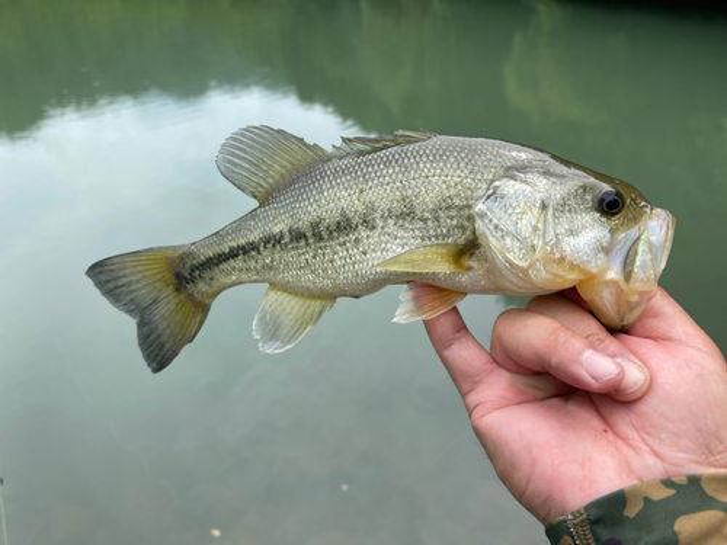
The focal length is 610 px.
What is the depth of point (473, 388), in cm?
23.3
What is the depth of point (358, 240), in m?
0.223
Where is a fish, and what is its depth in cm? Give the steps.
Position in the image: (393, 236)
Opposite edges: (87, 271), (668, 214)
Apparent size = √((668 - 87)² + (271 - 214)²) = 584 px
Real size ≈ 21.0 cm
Distance = focal length × real size / apparent size = 610 × 21.0 / 584 = 21.9 cm
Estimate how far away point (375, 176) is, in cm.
22.1
